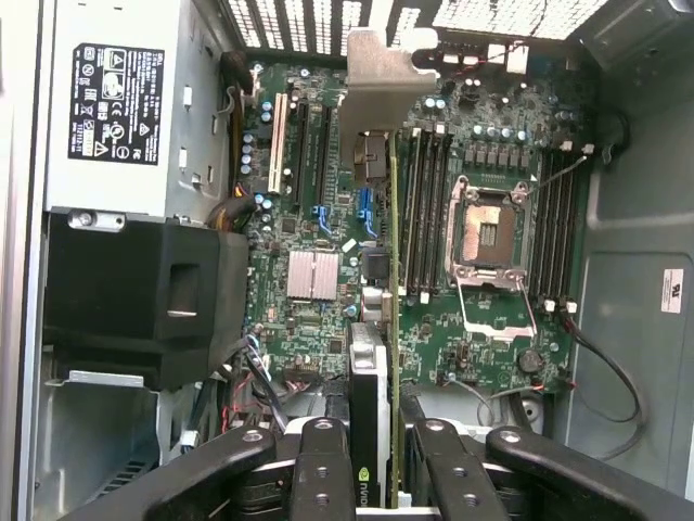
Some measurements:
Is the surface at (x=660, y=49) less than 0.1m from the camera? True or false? False.
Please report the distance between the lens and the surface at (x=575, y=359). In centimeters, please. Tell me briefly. From where the picture was taken, the surface at (x=575, y=359) is about 39.1cm away.
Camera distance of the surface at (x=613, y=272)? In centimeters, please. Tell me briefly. The surface at (x=613, y=272) sits 35.4cm from the camera.
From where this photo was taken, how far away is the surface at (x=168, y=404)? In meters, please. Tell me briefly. Along the camera's viewing axis, the surface at (x=168, y=404) is 0.273m out.
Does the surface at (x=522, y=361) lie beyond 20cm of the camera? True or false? True.
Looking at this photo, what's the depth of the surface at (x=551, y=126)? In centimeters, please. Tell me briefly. Measured from the camera, the surface at (x=551, y=126) is 38.9cm away.
